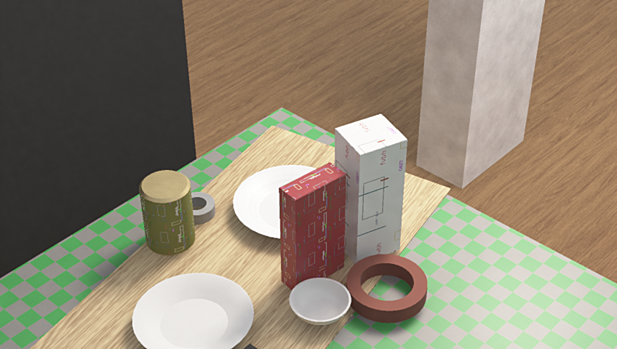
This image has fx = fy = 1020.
### What's farther from the viewpoint: the point at (407, 177) or the bowl at (319, 300)?
The point at (407, 177)

### Give the depth of the box at (372, 185) relative to the camera.
~1.42m

### what depth is the plate at (193, 313) at
~1.42m

### depth from camera for the point at (220, 72)
~3.36m

